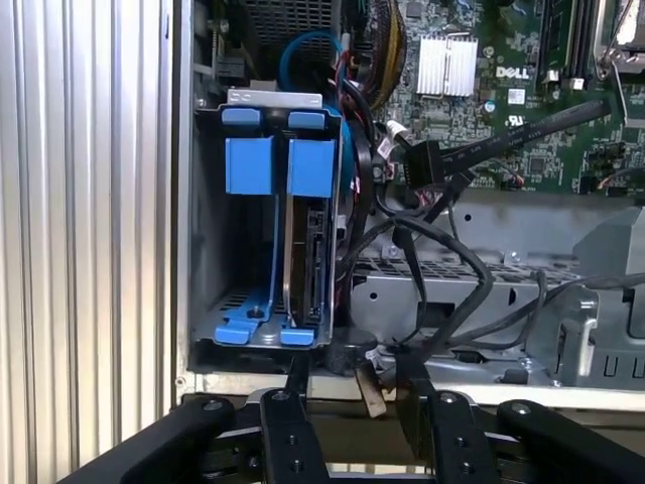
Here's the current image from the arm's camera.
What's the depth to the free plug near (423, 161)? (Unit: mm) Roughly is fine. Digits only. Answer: 127
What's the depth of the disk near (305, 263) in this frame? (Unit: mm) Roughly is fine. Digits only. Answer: 198
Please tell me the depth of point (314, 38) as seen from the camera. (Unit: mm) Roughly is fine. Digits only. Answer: 233
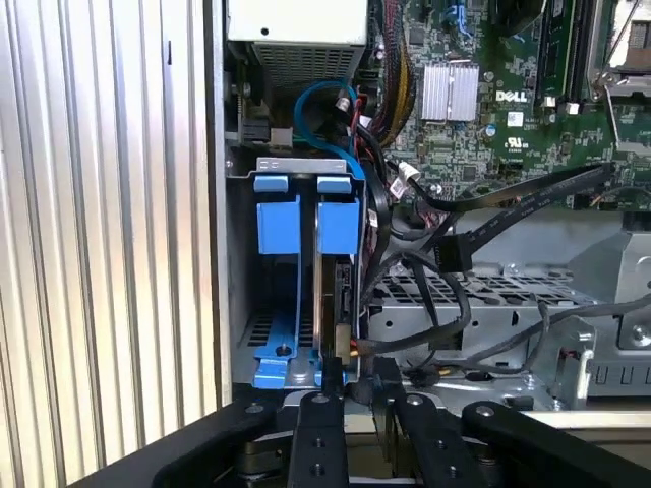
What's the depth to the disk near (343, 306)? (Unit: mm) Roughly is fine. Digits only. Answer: 217
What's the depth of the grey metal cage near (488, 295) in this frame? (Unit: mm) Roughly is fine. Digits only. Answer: 302
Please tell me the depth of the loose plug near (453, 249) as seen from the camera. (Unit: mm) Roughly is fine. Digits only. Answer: 146
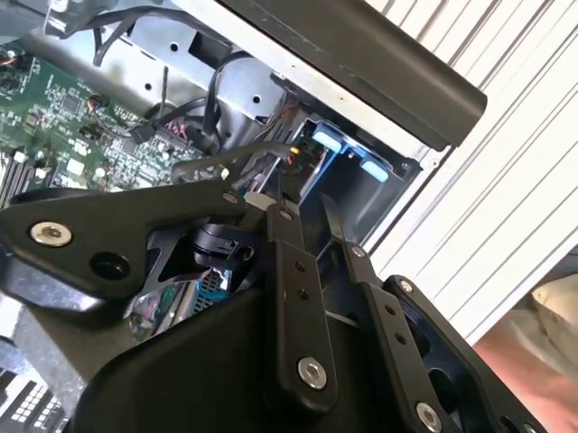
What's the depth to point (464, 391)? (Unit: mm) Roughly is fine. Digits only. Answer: 86
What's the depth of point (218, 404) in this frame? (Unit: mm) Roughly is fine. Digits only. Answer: 59
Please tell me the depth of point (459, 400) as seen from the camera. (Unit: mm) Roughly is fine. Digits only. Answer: 86
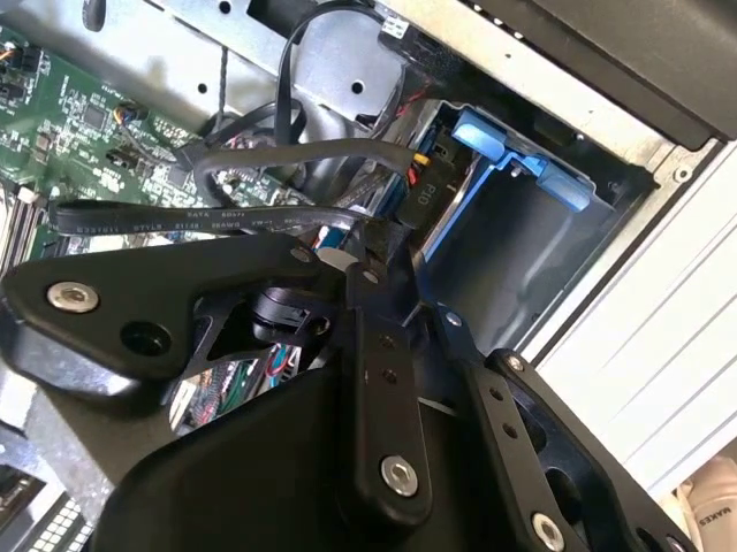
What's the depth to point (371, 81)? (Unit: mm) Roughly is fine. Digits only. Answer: 190
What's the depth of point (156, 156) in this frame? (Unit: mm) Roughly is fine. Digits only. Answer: 285
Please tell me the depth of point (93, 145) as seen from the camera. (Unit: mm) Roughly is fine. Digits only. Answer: 284
